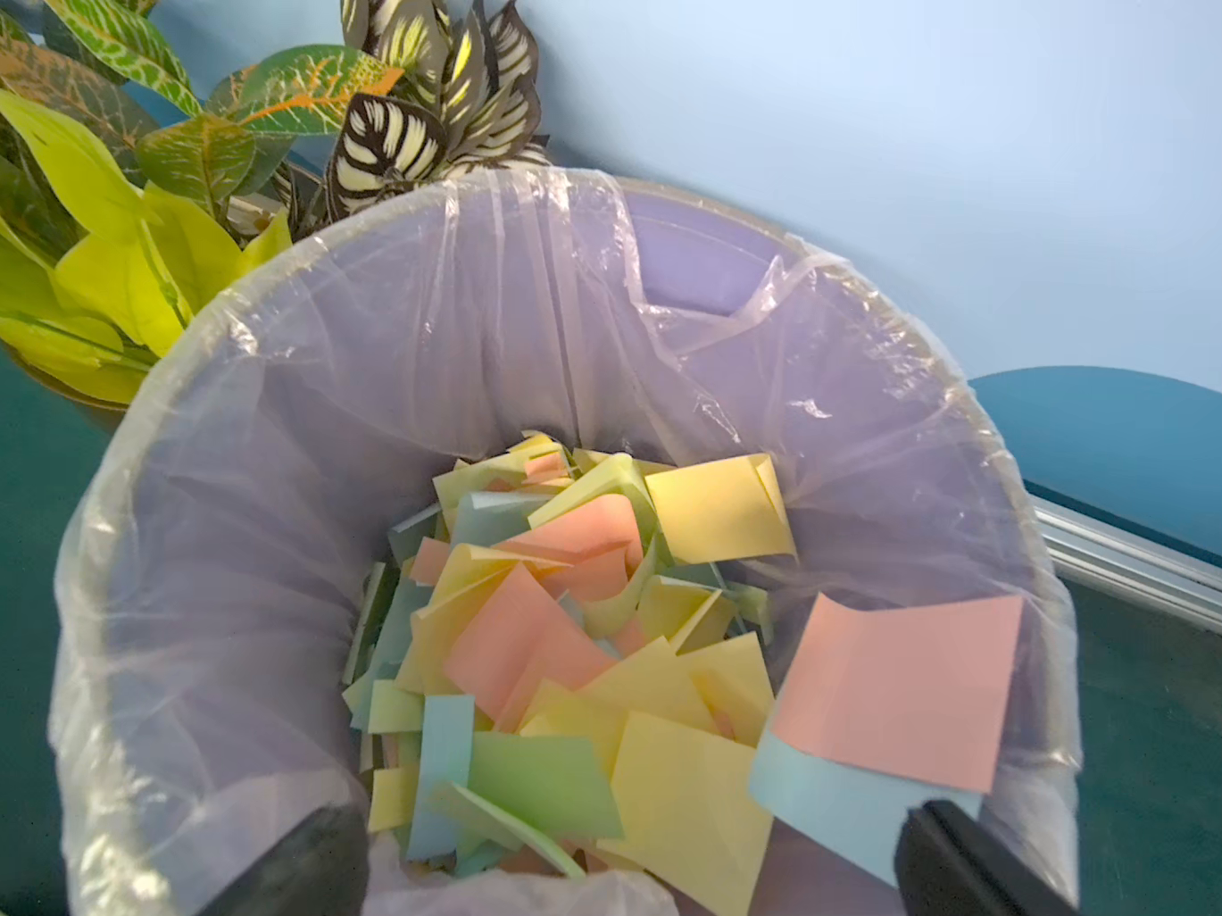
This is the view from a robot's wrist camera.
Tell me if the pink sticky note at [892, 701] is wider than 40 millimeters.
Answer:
yes
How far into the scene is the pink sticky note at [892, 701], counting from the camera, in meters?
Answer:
0.179 meters or so.
